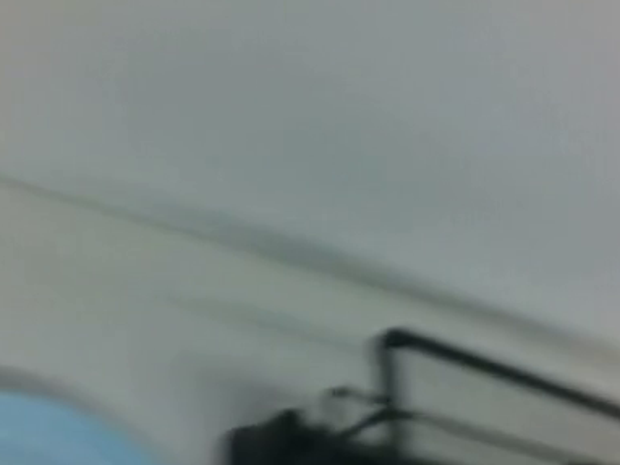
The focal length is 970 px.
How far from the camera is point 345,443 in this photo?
0.484m

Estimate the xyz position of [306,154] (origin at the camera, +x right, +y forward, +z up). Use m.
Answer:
(-0.002, 0.439, 0.035)

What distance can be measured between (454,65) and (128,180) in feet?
0.528

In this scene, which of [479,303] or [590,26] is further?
[479,303]

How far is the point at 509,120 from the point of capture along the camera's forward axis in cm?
42.0

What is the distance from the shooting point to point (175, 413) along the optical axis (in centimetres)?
45.3

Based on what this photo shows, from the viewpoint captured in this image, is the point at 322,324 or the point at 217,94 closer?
the point at 217,94

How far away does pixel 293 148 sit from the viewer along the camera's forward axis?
0.434 meters

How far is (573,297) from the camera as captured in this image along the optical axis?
56.0 centimetres

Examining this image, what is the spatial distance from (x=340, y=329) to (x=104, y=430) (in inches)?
6.10

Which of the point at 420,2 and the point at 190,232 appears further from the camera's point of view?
the point at 190,232

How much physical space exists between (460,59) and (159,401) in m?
0.204

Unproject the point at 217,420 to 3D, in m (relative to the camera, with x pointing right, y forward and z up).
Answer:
(-0.044, 0.463, -0.090)

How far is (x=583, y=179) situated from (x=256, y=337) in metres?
0.176

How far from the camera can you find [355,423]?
497mm

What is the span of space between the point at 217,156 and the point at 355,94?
73mm

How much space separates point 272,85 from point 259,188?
0.076m

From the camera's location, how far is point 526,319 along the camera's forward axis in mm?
582

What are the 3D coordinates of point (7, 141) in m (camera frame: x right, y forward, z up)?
(-0.134, 0.430, 0.040)

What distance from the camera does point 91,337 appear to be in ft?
1.476

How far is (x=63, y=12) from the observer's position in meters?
0.362
